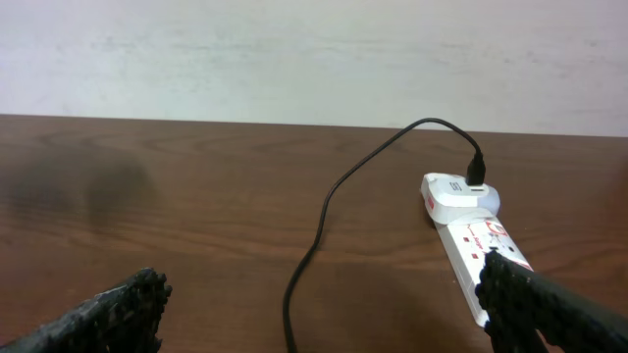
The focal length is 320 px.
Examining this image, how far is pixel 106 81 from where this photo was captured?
24.08 inches

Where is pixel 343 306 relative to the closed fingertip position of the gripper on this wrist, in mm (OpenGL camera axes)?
(29, -81, -184)

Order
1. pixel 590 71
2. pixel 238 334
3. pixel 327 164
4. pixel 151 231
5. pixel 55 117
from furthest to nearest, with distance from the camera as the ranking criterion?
pixel 55 117 > pixel 590 71 > pixel 327 164 > pixel 151 231 > pixel 238 334

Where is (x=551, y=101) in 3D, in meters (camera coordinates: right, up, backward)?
(0.437, 0.133, -0.571)

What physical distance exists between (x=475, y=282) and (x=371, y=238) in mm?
112

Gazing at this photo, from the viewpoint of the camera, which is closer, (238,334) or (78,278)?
(238,334)

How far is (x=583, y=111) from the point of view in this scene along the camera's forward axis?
1.891ft

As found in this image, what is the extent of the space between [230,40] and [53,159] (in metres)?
0.344

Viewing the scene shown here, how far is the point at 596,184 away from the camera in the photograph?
1.476ft

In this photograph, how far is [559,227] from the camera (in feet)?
1.208

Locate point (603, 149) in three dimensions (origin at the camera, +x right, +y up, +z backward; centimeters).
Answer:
(50.7, 4.4, -54.5)

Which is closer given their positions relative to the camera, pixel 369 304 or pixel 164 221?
pixel 369 304

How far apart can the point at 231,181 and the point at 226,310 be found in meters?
0.207

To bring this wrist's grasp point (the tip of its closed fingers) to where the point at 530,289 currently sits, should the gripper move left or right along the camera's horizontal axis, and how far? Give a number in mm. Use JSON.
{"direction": "right", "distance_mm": 48}

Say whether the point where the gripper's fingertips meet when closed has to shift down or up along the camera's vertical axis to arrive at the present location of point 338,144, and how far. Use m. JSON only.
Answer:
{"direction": "up", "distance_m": 0.087}

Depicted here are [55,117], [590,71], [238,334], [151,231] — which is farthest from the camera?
[55,117]

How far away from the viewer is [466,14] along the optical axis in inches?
20.06

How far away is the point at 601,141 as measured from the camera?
572 mm

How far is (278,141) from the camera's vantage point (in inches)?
22.03

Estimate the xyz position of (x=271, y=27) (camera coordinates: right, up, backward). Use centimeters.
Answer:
(-6.8, 25.2, -54.2)

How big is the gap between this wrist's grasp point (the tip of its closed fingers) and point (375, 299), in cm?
21.3

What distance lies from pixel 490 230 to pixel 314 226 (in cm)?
18.5

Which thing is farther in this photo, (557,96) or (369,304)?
(557,96)

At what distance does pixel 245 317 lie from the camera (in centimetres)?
26.8

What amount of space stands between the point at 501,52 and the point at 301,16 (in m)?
0.344

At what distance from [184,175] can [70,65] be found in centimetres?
37.3

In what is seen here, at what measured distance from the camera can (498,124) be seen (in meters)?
0.601
